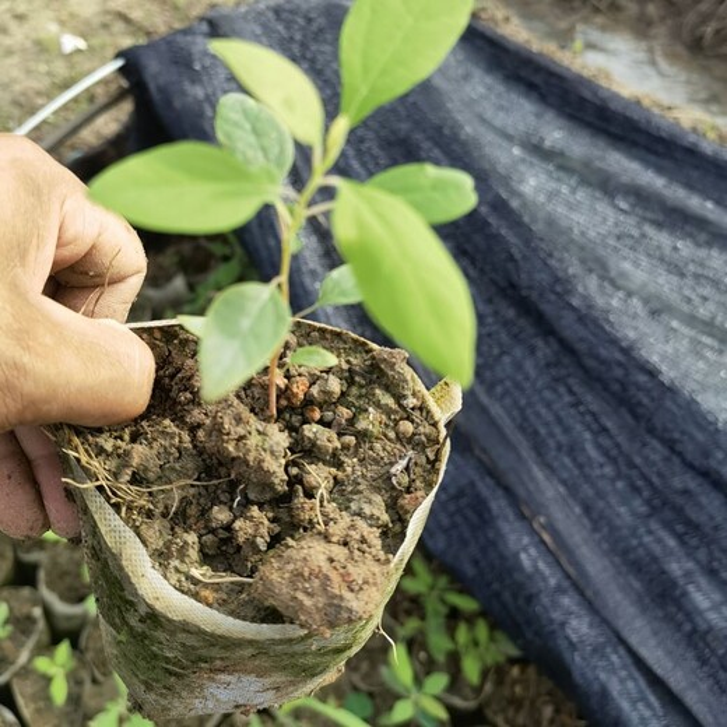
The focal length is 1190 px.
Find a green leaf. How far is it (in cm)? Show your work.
Location: (407, 278)
Opposite edges: (344, 182), (471, 380)
Size in pixels = sqrt((471 - 344)^2 + (380 - 182)^2) = 235 px
Physical size ≈ 4.7 cm
Depth = focal length * physical size / size in pixels = 1190 * 4.7 / 235 = 23.8 cm
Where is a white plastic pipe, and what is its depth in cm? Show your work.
Location: (69, 95)
Opposite edges: (14, 133), (123, 59)
Size in pixels = sqrt((123 - 14)^2 + (133 - 59)^2) = 132 px
Physical size ≈ 7.3 cm
Depth = focal length * physical size / size in pixels = 1190 * 7.3 / 132 = 65.8 cm
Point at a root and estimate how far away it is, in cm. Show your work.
Location: (112, 485)
Opposite edges: (62, 450), (227, 481)
Size in pixels = sqrt((227 - 62)^2 + (481 - 450)^2) = 168 px
Physical size ≈ 4.6 cm
Depth = focal length * physical size / size in pixels = 1190 * 4.6 / 168 = 32.6 cm
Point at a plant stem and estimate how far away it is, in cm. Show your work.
Location: (287, 239)
Opposite edges: (270, 415), (334, 122)
Size in pixels = sqrt((334 - 270)^2 + (415 - 122)^2) = 300 px
Physical size ≈ 6.8 cm
Depth = focal length * physical size / size in pixels = 1190 * 6.8 / 300 = 27.0 cm
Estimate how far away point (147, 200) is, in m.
0.242
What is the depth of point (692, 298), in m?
0.624
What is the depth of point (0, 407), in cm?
32.6
